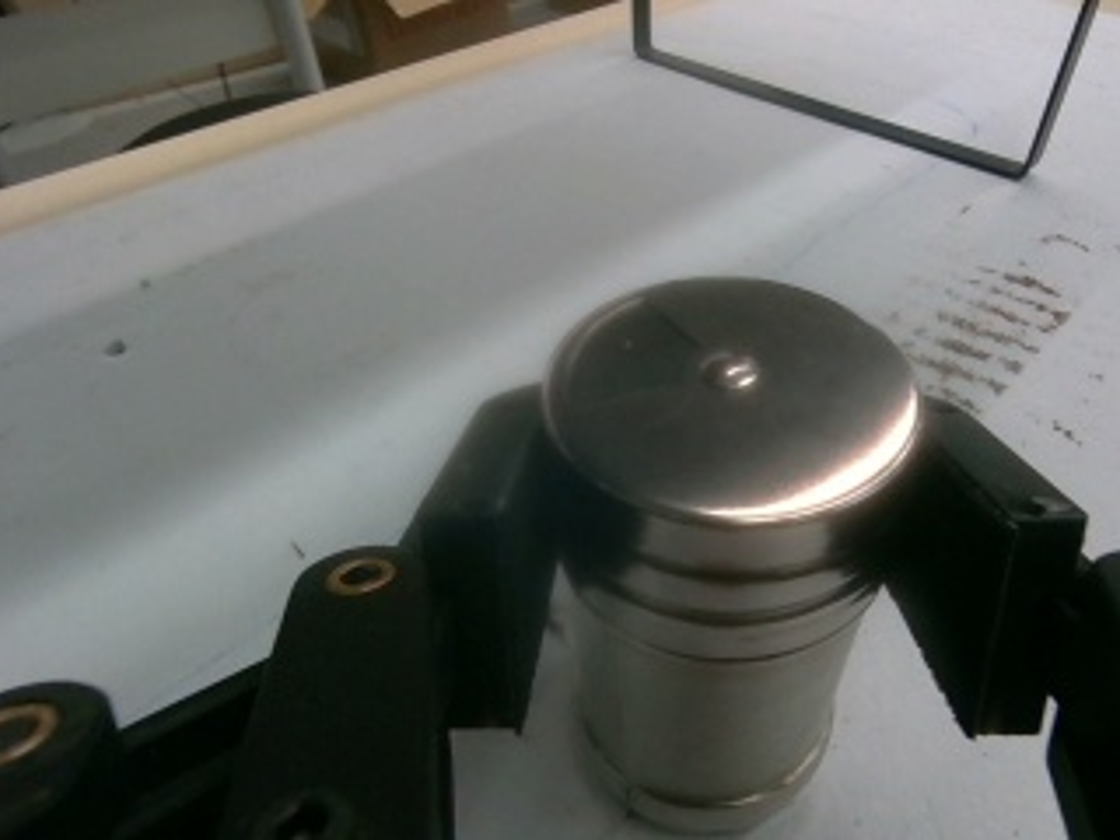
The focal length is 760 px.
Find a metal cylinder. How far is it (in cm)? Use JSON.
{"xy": [729, 397], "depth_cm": 6.7}
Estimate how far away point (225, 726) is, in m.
0.07
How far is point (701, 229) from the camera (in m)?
0.26
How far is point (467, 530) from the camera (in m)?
0.07
